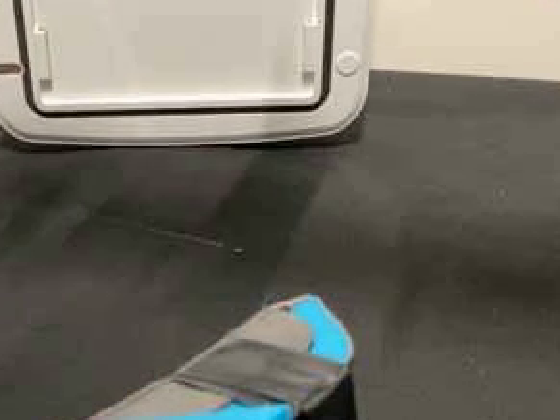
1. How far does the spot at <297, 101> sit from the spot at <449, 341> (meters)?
0.244 meters
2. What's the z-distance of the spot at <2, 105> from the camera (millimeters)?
580 millimeters
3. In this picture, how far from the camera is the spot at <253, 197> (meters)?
0.528 meters
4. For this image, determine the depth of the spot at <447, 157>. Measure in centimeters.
59.2 centimeters
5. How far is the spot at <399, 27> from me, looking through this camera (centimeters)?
75.9 centimeters
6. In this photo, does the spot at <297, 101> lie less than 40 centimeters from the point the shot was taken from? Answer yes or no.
No
